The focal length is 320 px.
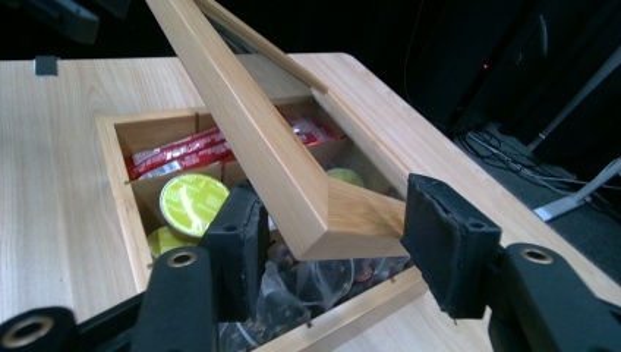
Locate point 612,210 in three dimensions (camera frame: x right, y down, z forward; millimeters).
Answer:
(1582, 181, 1653)

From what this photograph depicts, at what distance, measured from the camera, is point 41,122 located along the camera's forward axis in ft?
1.10

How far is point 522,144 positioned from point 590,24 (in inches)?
27.10

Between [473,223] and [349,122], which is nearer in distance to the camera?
[473,223]

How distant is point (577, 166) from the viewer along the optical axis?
1.80 meters

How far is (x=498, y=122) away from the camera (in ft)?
6.70

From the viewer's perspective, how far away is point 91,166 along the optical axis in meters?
0.31

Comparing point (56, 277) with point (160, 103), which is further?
point (160, 103)

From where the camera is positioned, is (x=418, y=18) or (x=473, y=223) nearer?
(x=473, y=223)

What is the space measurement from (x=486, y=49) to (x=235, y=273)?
1.64 meters

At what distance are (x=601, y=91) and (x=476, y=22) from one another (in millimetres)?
819

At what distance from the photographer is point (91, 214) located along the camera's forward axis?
0.908 feet

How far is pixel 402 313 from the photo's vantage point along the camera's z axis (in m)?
0.29

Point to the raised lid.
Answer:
[293,184]

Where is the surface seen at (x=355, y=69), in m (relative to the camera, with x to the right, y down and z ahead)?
(0.088, -0.206, 0.618)

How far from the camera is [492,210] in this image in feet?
1.38

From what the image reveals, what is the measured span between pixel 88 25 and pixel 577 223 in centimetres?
199.8

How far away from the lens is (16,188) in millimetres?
278
